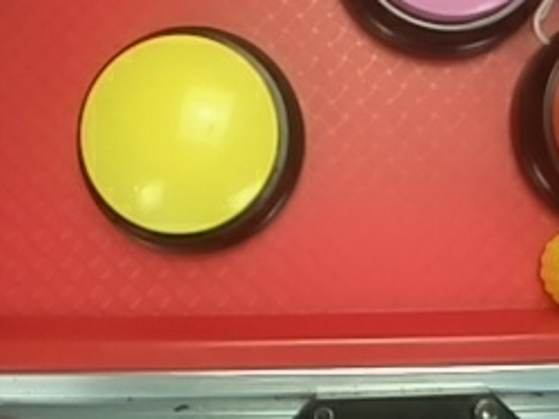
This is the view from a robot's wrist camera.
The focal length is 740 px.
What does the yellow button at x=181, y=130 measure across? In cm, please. 7.1 centimeters or so.
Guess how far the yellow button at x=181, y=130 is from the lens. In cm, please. It's 25.5 centimeters away.
